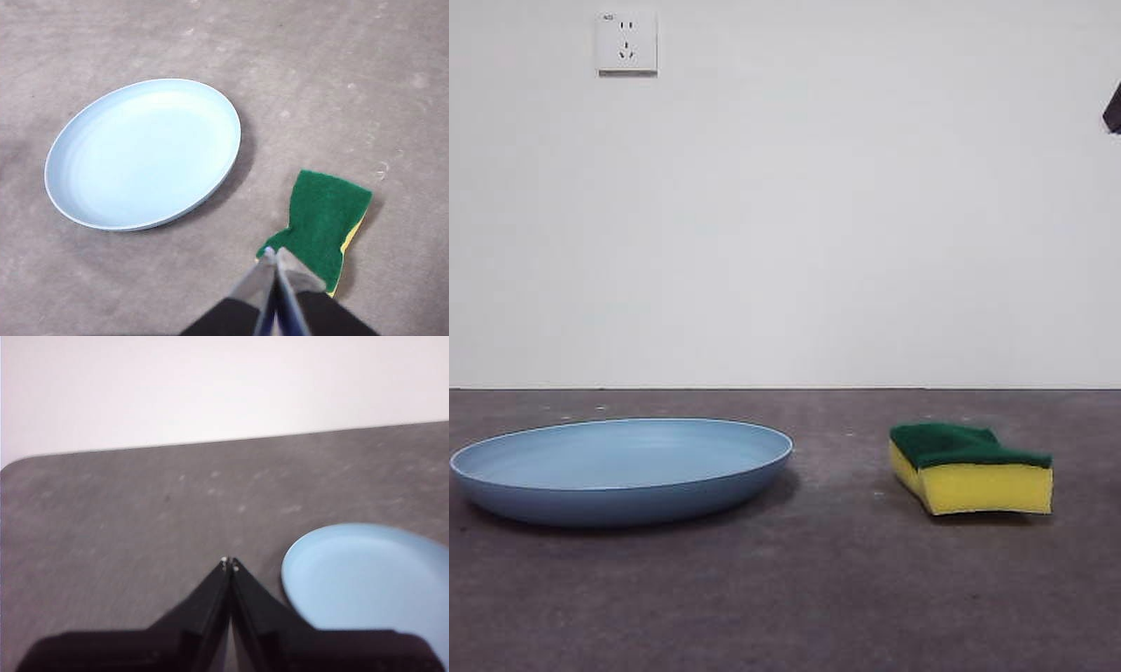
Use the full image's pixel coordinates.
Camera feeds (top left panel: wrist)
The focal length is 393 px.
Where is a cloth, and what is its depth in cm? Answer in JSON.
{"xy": [326, 222], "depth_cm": 31.7}
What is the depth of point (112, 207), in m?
0.381
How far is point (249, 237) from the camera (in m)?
0.356
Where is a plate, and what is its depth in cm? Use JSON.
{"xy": [145, 152], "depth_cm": 42.2}
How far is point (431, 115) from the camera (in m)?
0.415
